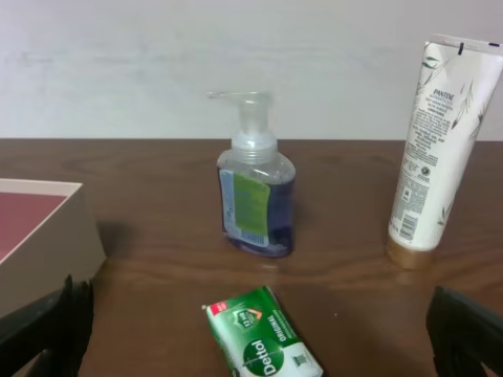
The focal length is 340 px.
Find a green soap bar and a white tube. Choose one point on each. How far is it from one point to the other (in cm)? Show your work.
Green soap bar: at (262, 335), depth ≈ 24.1 cm
White tube: at (440, 147), depth ≈ 26.9 cm
Difference in the image plane ≈ 19.8 cm
Depth difference = 26.9 - 24.1 = 2.8 cm
Total distance = sqrt(difference in the image plane^2 + depth difference^2) = sqrt(19.8^2 + 2.8^2) = 20.0 cm
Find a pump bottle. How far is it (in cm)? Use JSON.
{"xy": [254, 189], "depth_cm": 30.9}
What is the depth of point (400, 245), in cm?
32.7
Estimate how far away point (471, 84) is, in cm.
24.1
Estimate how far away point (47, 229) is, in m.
0.279
